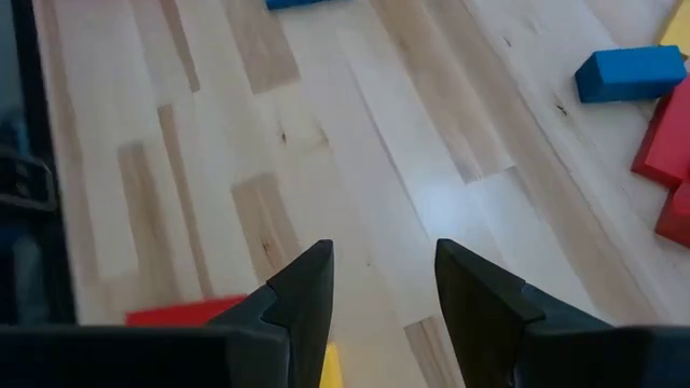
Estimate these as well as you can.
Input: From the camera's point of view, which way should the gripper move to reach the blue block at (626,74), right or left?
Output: right
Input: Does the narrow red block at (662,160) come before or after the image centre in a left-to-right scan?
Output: after
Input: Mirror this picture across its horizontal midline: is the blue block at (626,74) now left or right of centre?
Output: right
